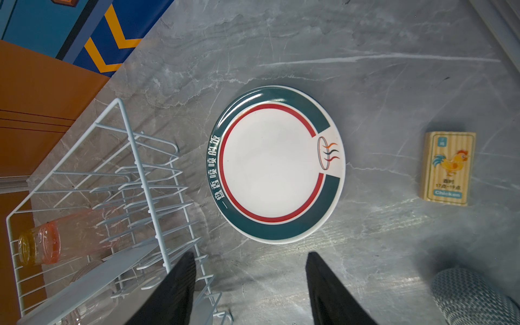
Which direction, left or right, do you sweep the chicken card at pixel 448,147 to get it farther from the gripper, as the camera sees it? right
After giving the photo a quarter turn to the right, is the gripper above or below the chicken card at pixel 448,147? above
